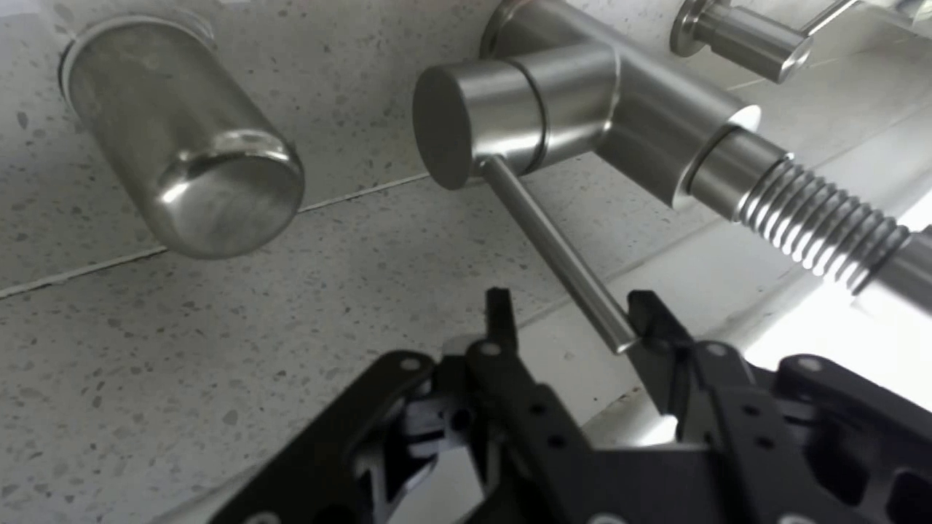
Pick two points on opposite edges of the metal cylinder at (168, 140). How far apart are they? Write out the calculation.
True size: about 3.9 cm
Endpoints: (116, 175), (244, 91)
Size in the image = sqrt((244 - 116)^2 + (175 - 91)^2) = 153 px
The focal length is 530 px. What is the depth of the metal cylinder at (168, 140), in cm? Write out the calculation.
Depth = focal length * true size / size in the image = 530 * 3.9 / 153 = 13.5 cm
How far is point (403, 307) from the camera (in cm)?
21.2
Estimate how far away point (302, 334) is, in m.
0.194
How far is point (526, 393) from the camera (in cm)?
10.1
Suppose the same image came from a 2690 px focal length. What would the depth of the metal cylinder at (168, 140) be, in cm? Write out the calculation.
Depth = focal length * true size / size in the image = 2690 * 3.9 / 153 = 68.6 cm
